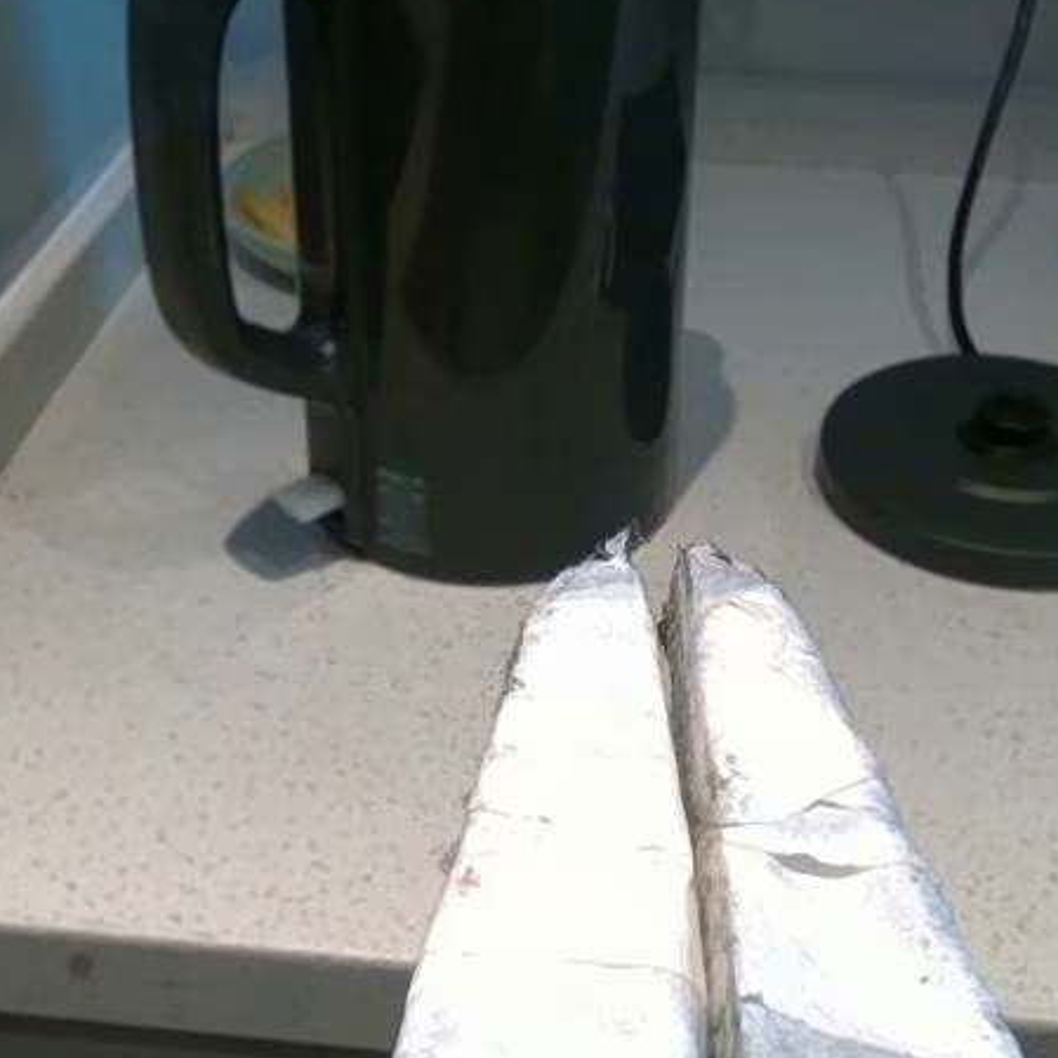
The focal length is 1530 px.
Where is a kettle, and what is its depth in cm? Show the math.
Position in the image: (498, 194)
Edges: (136, 167), (686, 205)
Size in pixels = √((686 - 136)² + (205 - 167)²) = 551 px
Real size ≈ 17.3 cm
Depth = focal length · real size / size in pixels = 1530 · 17.3 / 551 = 48.0 cm
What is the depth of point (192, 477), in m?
0.596
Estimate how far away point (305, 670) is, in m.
0.503
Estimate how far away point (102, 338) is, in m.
0.686
